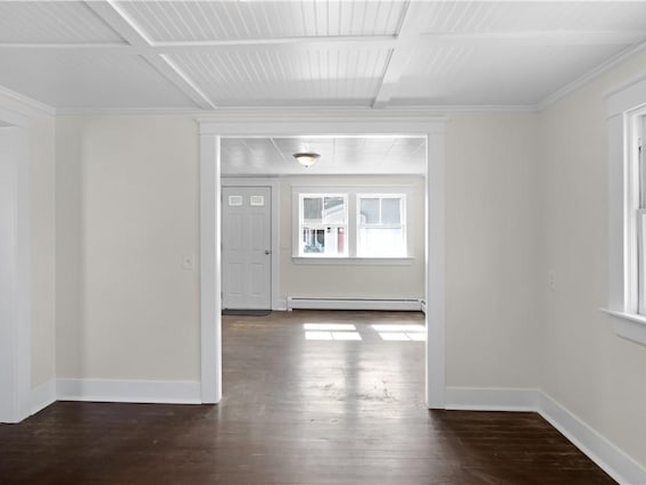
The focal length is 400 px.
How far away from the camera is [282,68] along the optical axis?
7.73 ft

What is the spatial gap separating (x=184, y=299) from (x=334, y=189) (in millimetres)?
4193

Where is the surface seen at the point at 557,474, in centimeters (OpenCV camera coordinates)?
(131, 130, 228)

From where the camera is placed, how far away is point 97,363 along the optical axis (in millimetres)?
3223

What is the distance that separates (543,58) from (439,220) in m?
1.25

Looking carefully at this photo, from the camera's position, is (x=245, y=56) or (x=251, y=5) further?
(x=245, y=56)

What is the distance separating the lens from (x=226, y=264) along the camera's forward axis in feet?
23.2

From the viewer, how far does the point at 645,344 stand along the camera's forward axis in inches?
80.5

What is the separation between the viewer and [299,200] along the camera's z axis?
23.0 ft

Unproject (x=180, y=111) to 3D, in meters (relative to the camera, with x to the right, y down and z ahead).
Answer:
(-1.12, -1.03, 3.16)

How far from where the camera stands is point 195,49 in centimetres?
210

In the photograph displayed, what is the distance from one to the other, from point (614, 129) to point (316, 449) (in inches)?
99.9

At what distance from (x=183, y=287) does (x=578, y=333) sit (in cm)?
284

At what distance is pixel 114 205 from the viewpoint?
127 inches

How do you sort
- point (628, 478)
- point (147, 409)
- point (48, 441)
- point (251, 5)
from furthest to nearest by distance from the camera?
point (147, 409)
point (48, 441)
point (628, 478)
point (251, 5)

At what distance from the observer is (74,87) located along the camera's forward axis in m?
2.67

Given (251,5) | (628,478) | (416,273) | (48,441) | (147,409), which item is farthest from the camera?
(416,273)

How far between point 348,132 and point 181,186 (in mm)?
1386

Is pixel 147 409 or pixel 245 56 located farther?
pixel 147 409

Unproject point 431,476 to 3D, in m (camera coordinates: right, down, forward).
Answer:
(0.60, 1.30, 2.26)

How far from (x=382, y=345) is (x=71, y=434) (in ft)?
10.5

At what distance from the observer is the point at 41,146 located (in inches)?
121
